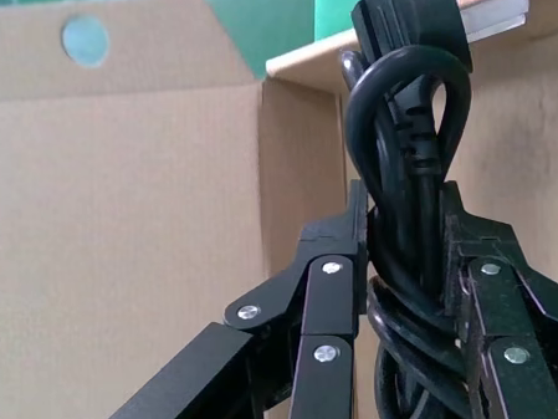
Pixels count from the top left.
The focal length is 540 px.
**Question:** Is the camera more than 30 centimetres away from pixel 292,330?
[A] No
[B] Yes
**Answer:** [A]

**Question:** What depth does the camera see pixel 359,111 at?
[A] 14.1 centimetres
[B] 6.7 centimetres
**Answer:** [A]

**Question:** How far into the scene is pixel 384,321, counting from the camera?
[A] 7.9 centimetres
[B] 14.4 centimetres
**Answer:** [B]

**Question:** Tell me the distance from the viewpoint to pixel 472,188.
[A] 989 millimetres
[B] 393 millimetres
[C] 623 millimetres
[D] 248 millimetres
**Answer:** [D]

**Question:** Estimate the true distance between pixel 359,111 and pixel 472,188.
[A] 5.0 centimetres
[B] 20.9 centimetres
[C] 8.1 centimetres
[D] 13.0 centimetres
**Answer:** [D]

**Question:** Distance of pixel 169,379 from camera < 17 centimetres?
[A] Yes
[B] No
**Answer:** [A]

